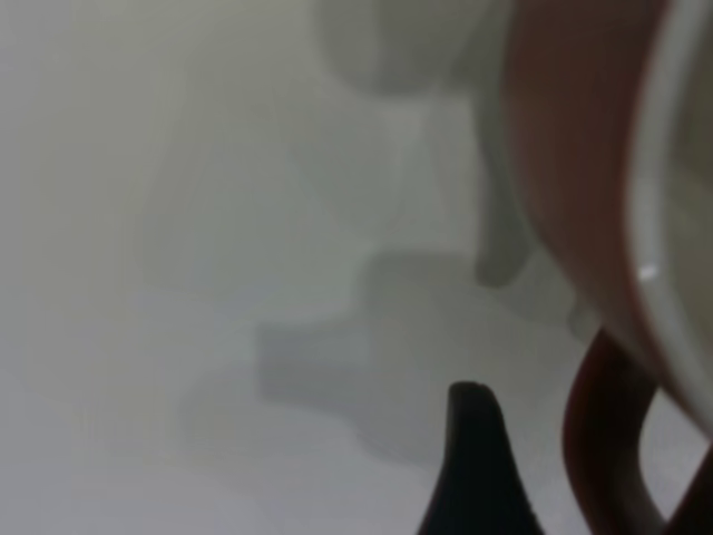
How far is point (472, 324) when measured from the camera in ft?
0.59

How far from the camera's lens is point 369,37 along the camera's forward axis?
15.9 centimetres

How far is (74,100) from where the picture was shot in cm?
17.4

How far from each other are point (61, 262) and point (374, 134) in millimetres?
95

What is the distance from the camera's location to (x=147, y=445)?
0.21 metres

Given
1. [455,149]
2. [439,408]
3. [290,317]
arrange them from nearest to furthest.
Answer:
[439,408] → [455,149] → [290,317]

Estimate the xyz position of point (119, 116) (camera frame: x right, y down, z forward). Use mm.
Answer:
(-62, -40, 174)

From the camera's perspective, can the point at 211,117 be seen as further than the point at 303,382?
No

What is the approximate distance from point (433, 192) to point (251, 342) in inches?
2.64

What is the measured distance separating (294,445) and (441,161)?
0.310 ft

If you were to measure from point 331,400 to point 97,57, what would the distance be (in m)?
0.11

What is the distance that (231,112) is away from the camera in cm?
16.9

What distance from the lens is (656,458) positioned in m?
0.19

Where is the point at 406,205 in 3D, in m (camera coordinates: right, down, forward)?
(0.011, -0.018, 0.171)

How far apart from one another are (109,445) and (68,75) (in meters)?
0.11

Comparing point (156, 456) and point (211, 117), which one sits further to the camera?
point (156, 456)

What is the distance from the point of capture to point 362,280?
0.591 feet

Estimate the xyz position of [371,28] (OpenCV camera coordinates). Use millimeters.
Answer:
(2, -57, 158)

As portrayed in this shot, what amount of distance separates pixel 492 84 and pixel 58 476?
0.18 m

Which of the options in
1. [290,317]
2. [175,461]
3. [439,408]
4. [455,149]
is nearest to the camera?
[439,408]

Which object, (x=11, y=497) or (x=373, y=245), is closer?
(x=373, y=245)

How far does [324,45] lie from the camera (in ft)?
0.53

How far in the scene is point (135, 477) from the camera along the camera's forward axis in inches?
8.46
